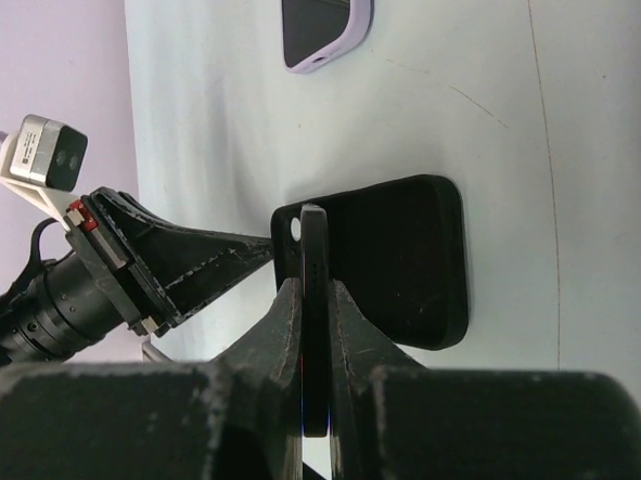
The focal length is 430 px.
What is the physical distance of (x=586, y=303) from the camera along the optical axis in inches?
5.54

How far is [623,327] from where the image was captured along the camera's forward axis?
0.433 ft

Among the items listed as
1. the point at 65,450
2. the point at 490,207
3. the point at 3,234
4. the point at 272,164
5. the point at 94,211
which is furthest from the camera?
the point at 3,234

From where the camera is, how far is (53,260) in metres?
0.283

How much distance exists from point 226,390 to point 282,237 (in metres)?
0.257

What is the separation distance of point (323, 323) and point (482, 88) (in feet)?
0.393

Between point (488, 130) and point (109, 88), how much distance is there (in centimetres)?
75.0

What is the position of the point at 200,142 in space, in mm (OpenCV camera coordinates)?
(-128, -104, 445)

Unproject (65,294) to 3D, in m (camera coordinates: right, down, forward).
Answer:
(-0.162, 0.034, 0.265)

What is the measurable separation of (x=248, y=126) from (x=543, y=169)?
250 mm

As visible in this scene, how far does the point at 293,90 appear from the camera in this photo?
0.285m

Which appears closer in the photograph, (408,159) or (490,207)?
(490,207)

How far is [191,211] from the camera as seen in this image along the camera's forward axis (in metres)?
0.484

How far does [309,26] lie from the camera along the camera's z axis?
239 mm

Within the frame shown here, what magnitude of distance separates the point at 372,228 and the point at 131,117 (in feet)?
2.255

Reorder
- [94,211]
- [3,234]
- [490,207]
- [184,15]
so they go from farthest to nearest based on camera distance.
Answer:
[3,234] → [184,15] → [94,211] → [490,207]

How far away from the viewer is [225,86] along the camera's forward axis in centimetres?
38.2

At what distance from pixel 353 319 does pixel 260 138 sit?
253 millimetres

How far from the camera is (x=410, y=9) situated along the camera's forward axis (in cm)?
19.3

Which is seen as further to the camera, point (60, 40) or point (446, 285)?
point (60, 40)

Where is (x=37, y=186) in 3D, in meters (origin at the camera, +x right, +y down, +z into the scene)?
(-0.179, -0.034, 0.264)

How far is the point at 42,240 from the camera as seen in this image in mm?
677

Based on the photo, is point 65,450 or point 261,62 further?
point 261,62
